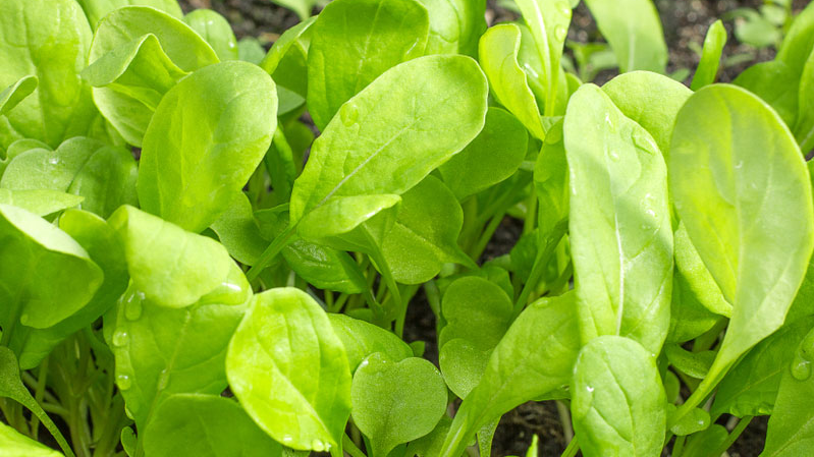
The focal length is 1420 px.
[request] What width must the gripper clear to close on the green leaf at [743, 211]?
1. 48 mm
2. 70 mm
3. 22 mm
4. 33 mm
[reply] 3.
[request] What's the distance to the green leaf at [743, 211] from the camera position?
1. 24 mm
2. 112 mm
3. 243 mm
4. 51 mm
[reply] 3.
